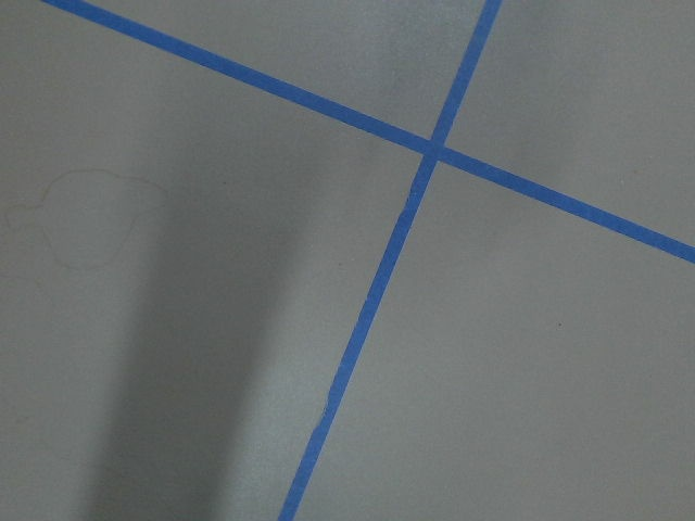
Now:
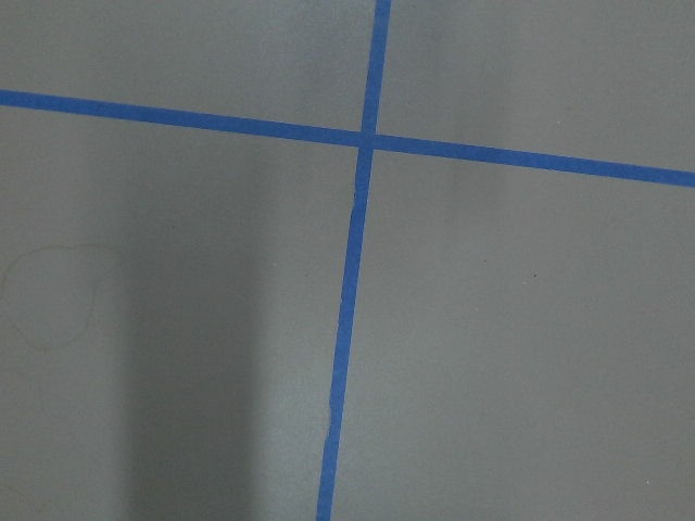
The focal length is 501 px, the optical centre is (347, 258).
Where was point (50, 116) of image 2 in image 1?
[135, 45]
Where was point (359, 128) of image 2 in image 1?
[430, 136]
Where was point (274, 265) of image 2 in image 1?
[311, 246]
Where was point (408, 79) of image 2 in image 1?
[489, 102]
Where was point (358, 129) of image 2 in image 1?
[428, 137]
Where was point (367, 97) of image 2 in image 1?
[445, 108]
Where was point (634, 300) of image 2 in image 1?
[648, 372]
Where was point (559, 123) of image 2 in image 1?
[622, 183]
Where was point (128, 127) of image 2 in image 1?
[207, 75]
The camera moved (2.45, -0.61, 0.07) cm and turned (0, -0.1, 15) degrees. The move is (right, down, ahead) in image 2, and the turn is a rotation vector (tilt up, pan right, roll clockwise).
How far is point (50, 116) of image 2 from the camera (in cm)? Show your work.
Same point in image 1: (135, 45)
Lens distortion: small
Corrected for the turn = (135, 45) rotated by (0, 0.1, -15) degrees = (88, 107)
Shift in x = 88 - 50 = 38 px
Pixels from centre = 88 - 347 = -259 px
Depth = (focal length * move right - pixels from centre * move ahead) / shift = (501 * 2.45 - (-259) * 0.07) / 38 = (1227.45 - (-18.13)) / 38 = 1245.58 / 38 = 32.8 cm
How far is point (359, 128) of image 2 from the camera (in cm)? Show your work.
Same point in image 1: (430, 136)
Lens distortion: small
Corrected for the turn = (430, 136) rotated by (0, 0.1, -15) degrees = (396, 119)
Shift in x = 396 - 359 = 37 px
Pixels from centre = 396 - 347 = 49 px
Depth = (focal length * move right - pixels from centre * move ahead) / shift = (501 * 2.45 - 49 * 0.07) / 37 = (1227.45 - 3.43) / 37 = 1224.02 / 37 = 33.1 cm
